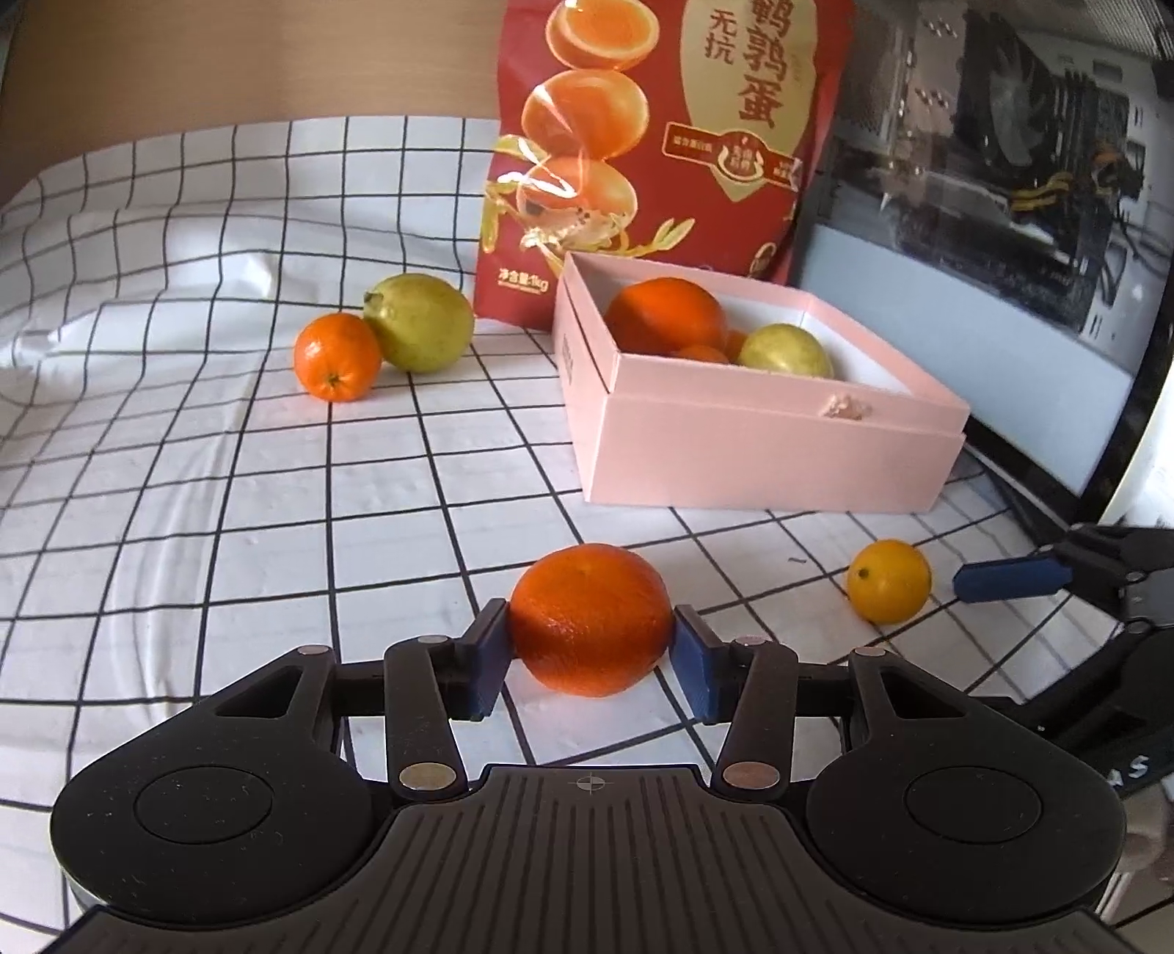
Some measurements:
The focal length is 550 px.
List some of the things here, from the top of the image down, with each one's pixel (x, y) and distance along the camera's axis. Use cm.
1. red snack bag: [692, 133], 32.7 cm
2. yellow-green fruit: [420, 323], 27.9 cm
3. yellow-green fruit: [786, 348], 29.7 cm
4. pink box: [887, 436], 23.5 cm

